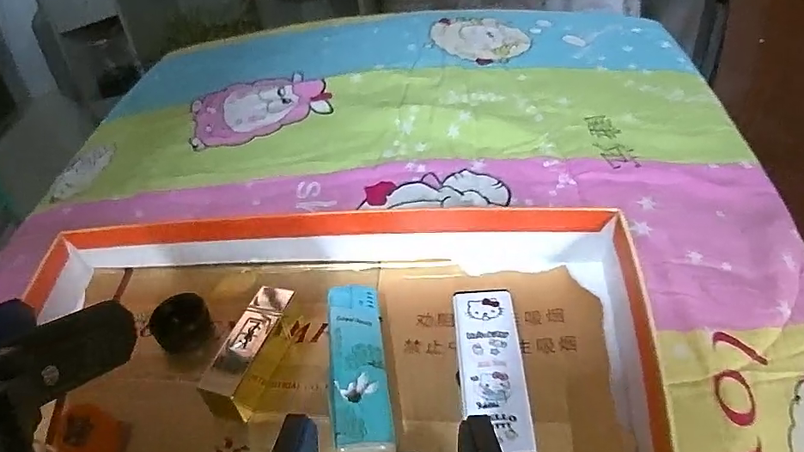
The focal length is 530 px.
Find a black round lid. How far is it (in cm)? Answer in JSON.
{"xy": [183, 322], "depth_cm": 23.3}
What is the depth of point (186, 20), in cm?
169.6
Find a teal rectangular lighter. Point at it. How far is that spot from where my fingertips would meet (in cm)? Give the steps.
Where the fingertips would meet: at (395, 438), depth ≈ 12.9 cm
Teal rectangular lighter: at (359, 369), depth ≈ 20.2 cm
Ahead = object depth - fingertip depth = 20.2 - 12.9 = 7.3 cm
Right of the fingertips ≈ -1.3 cm
Down from the fingertips ≈ -0.7 cm
Distance = √(ahead² + right² + down²) = √(7.3² + (-1.3)² + (-0.7)²) = 7.4 cm
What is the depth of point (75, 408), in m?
0.200
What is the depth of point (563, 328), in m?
0.216
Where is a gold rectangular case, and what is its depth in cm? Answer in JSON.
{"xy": [249, 361], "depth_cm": 20.3}
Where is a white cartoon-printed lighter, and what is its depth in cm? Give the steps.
Location: (492, 378)
Opposite edges: (459, 381), (524, 370)
Size in pixels = √((524 - 459)² + (381 - 370)²) = 66 px
Physical size ≈ 2.5 cm
Depth = focal length · physical size / size in pixels = 530 · 2.5 / 66 = 20.1 cm
